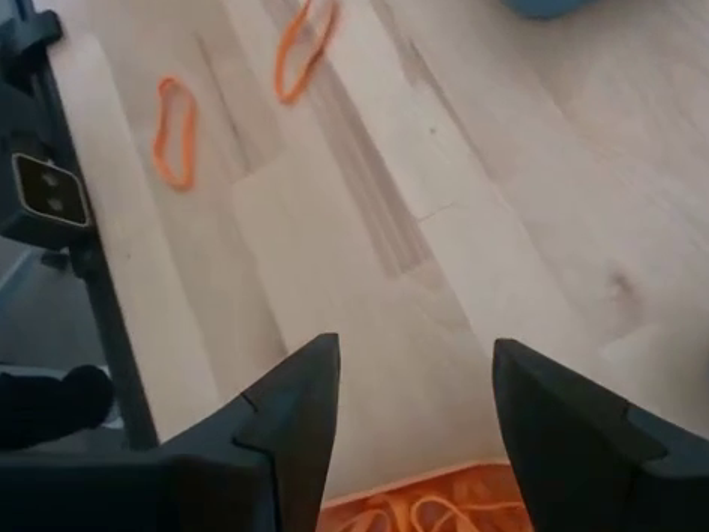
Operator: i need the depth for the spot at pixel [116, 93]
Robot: ~13.6in
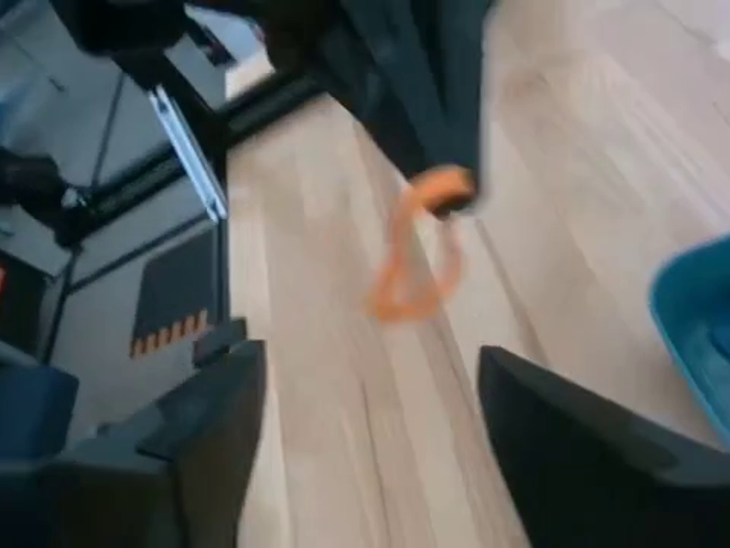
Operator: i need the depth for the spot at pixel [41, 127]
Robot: ~138.2in
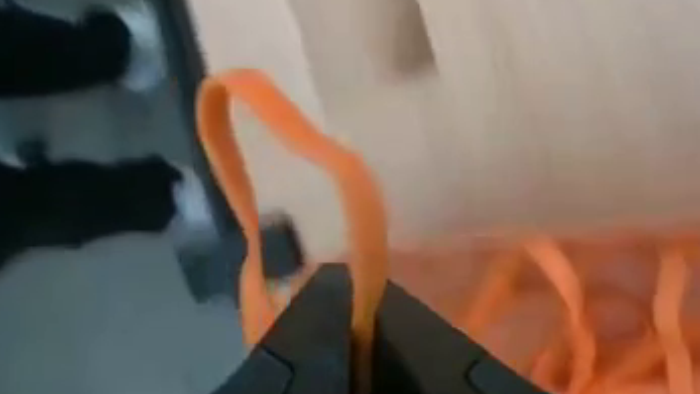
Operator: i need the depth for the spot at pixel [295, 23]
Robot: ~9.7in
